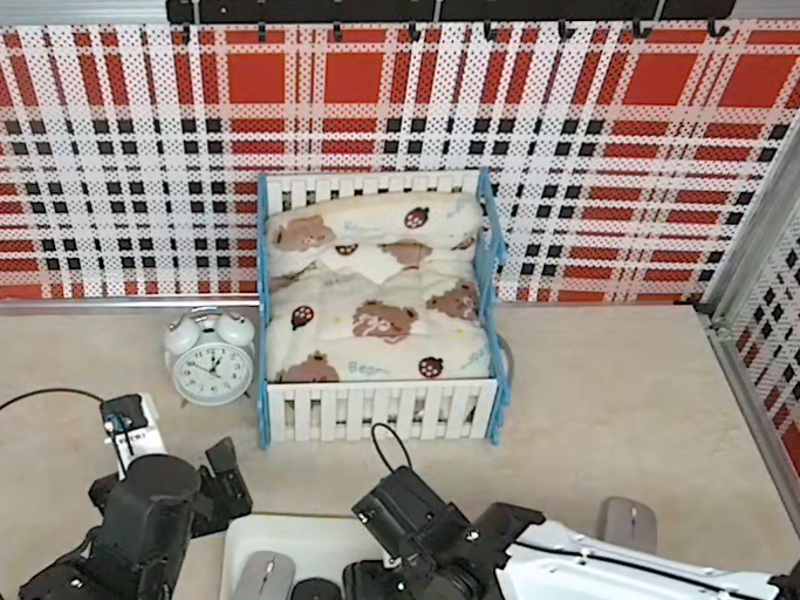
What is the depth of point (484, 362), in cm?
107.0
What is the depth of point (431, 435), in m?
1.069
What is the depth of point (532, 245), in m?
1.214
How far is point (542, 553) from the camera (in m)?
0.603
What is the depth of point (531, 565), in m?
0.599
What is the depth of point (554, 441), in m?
1.115
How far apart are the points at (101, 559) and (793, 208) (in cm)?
97.6
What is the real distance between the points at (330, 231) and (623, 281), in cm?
46.3
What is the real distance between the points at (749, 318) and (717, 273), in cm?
7.7
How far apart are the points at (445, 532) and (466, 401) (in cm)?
35.5
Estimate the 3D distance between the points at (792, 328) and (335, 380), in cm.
60.5
